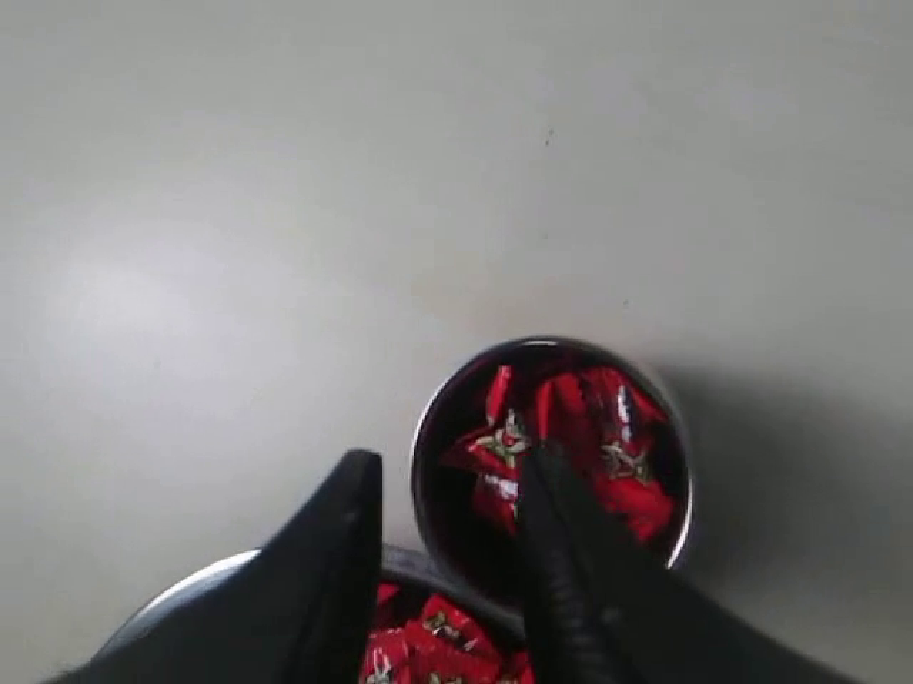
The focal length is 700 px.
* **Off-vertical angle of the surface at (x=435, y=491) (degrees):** 20
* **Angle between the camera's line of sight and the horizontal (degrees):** 72
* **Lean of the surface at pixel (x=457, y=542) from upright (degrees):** 20
